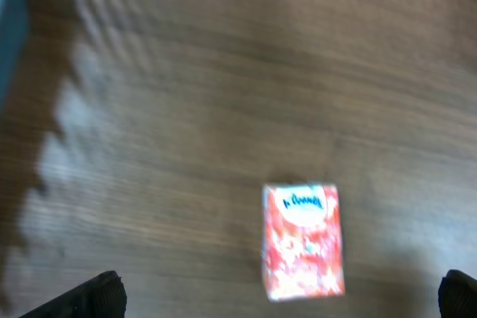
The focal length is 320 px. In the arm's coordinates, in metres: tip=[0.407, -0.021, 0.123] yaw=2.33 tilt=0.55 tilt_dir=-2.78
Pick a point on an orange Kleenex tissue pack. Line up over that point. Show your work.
Orange Kleenex tissue pack: pixel (303, 264)
Where the gripper would land: (237, 230)
Offset right in the picture ≈ 0.040 m
Offset up in the picture ≈ -0.019 m
Picture right, in the arm's axes = (cos(yaw), sin(yaw)) = (cos(2.33), sin(2.33)) = (-0.688, 0.725)
Picture up, in the arm's axes = (-sin(yaw), cos(yaw)) = (-0.725, -0.688)
Move = offset right × picture right + offset up × picture up = 0.040 × (-0.688, 0.725) + (-0.019) × (-0.725, -0.688) = (-0.014, 0.042) m
Target = tip + move = (0.407, -0.021) + (-0.014, 0.042) = (0.393, 0.021) m
Distance to move = √((-0.014)² + 0.042²) = 0.044 m
Already lined up (within 0.02 m)? 0.044 ≥ 0.02, so no
